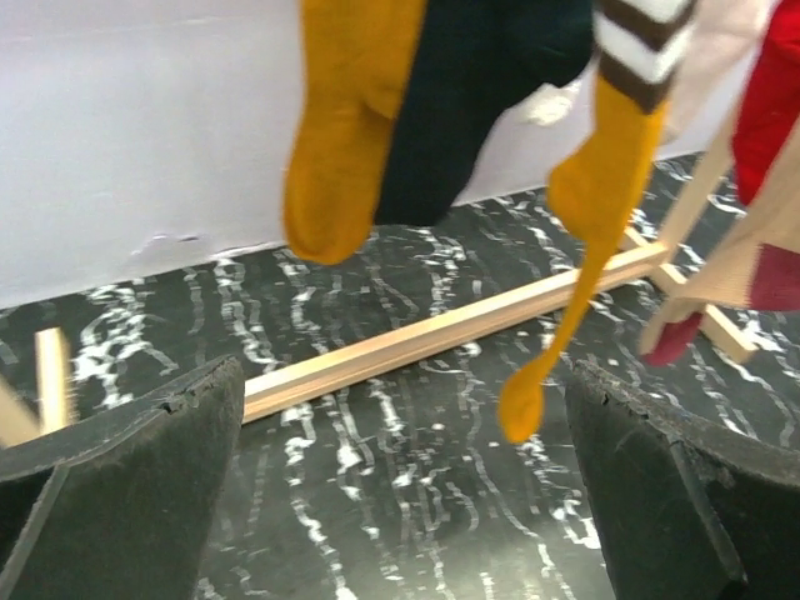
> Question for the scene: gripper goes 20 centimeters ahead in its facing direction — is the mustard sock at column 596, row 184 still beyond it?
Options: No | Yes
No
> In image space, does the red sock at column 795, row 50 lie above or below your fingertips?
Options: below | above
above
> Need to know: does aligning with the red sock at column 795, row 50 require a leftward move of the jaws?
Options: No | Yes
No
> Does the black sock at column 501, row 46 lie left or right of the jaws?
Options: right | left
right
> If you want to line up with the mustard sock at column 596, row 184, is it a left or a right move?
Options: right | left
right
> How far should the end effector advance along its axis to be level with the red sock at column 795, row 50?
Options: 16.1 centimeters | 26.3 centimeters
26.3 centimeters
